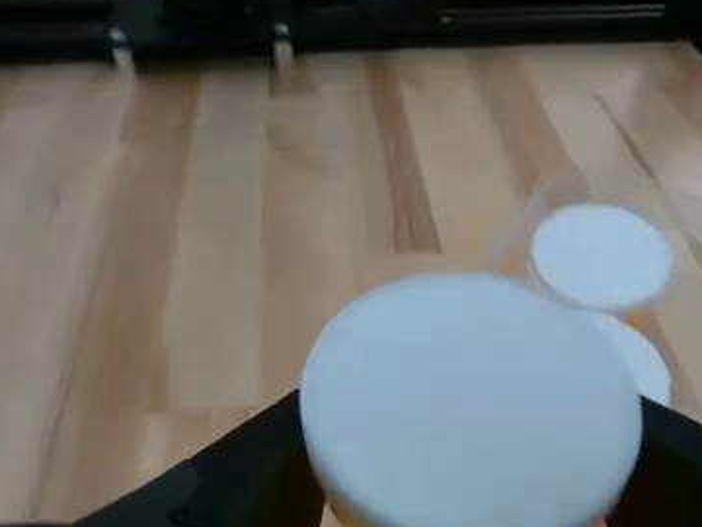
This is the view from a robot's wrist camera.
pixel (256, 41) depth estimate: 18 inches
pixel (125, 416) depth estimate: 10 inches
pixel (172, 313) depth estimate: 11 inches
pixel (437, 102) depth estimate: 16 inches
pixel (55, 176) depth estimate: 15 inches
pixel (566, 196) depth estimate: 13 inches
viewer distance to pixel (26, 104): 17 inches
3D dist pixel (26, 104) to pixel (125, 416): 11 inches
